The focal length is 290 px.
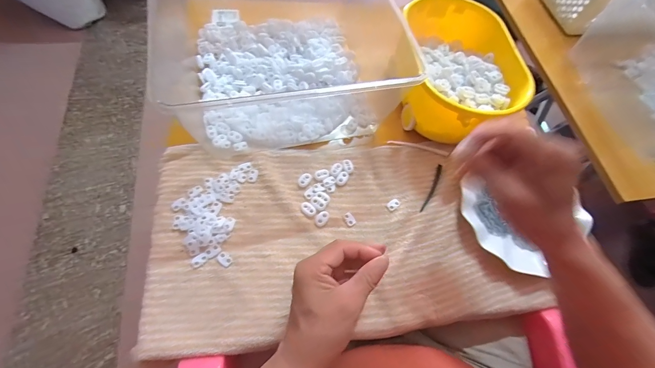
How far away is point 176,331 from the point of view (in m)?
0.319

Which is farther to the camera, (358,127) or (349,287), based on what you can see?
(358,127)

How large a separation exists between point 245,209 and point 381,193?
0.629 feet

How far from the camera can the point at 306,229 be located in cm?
38.2

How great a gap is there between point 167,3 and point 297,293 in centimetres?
42.8

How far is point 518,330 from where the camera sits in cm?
40.3

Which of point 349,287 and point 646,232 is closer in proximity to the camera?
point 349,287

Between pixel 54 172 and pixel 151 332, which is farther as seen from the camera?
pixel 54 172

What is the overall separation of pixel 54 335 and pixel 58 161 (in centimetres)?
51.4

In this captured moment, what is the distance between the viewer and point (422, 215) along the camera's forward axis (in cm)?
39.7

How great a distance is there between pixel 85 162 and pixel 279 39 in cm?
82.1

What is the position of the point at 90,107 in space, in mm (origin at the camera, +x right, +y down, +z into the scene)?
(-829, -269, 1008)

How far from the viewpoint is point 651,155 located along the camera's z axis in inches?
21.51

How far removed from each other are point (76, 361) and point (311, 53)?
0.893 meters

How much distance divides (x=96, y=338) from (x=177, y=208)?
0.623 m

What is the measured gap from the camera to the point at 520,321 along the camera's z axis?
1.330ft

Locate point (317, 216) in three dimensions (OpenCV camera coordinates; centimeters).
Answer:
(-1.3, 4.4, 38.7)

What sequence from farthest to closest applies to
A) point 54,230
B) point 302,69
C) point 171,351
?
point 54,230
point 302,69
point 171,351

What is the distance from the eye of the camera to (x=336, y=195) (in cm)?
40.8

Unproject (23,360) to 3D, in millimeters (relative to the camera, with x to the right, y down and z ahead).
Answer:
(-717, 417, 678)

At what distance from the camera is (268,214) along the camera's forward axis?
0.386 meters

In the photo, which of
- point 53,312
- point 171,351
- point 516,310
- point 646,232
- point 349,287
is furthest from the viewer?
point 646,232

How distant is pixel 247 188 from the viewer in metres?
0.398
